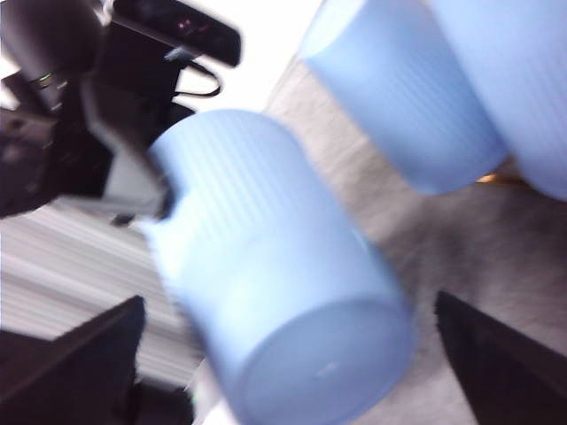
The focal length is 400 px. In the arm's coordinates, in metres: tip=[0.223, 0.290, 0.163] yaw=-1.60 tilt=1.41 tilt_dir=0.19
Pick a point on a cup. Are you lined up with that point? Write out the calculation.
Cup: at (275, 284)
Spot straight below the gripper: (305, 313)
Error right in the image ~ -0.004 m
Error up in the image ~ 0.009 m
Image right, in the arm's axes = (cos(yaw), sin(yaw)) = (cos(-1.60), sin(-1.60)) = (-0.029, -1.000)
Image up, in the arm's axes = (-sin(yaw), cos(yaw)) = (1.000, -0.029)
Move = error right * image right + error up * image up = -0.004 * (-0.029, -1.000) + 0.009 * (1.000, -0.029) = (0.009, 0.004) m
New position = tip + move = (0.223, 0.290) + (0.009, 0.004) = (0.232, 0.294) m
Length of the move = sqrt(0.009**2 + 0.004**2) = 0.010 m
Lined up (within 0.02 m)? 0.010 < 0.02, so yes
